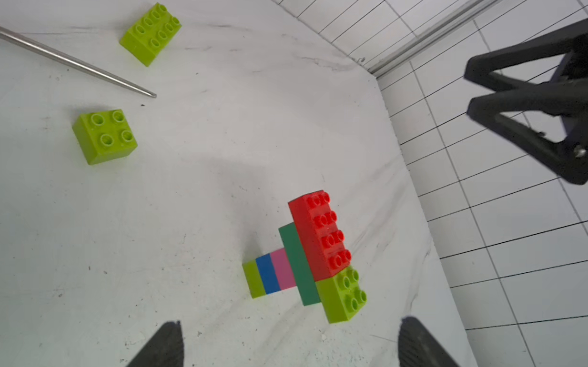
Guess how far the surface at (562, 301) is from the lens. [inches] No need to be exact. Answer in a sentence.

The distance from the camera to the surface at (562, 301) is 25 inches.

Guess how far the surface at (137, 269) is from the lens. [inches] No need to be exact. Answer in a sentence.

The distance from the camera to the surface at (137, 269) is 10 inches.

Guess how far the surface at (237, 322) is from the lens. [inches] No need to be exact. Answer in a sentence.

The distance from the camera to the surface at (237, 322) is 12 inches.

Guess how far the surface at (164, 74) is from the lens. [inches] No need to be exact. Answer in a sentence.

The distance from the camera to the surface at (164, 74) is 13 inches.

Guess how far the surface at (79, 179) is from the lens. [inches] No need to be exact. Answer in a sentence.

The distance from the camera to the surface at (79, 179) is 9 inches.

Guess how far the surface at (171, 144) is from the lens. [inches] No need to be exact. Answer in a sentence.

The distance from the camera to the surface at (171, 144) is 12 inches.

